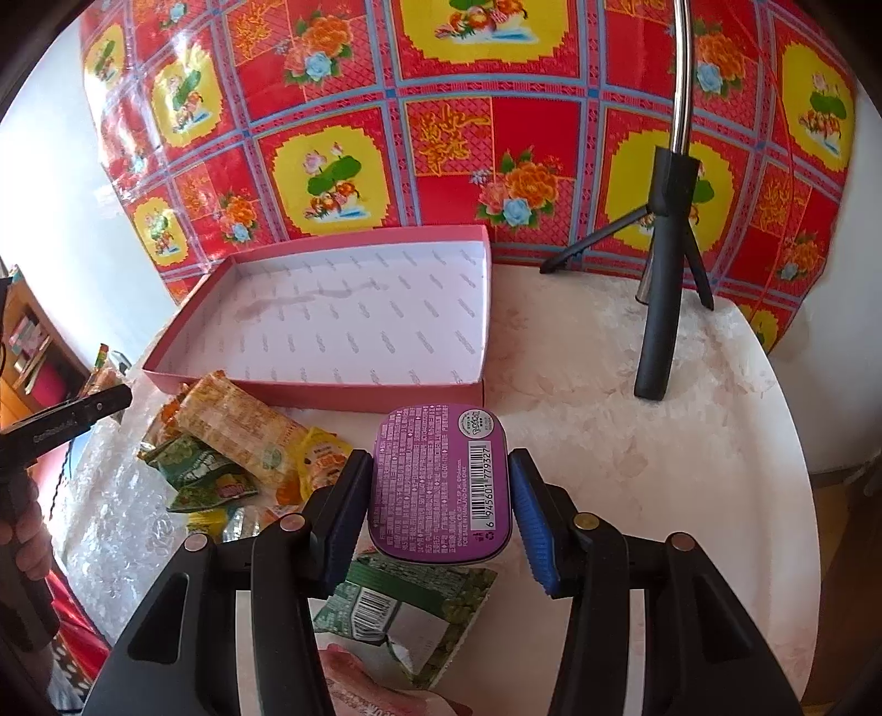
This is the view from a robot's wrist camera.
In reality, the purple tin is 44 millimetres wide.
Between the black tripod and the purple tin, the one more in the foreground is the purple tin.
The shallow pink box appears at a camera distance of 246 millimetres.
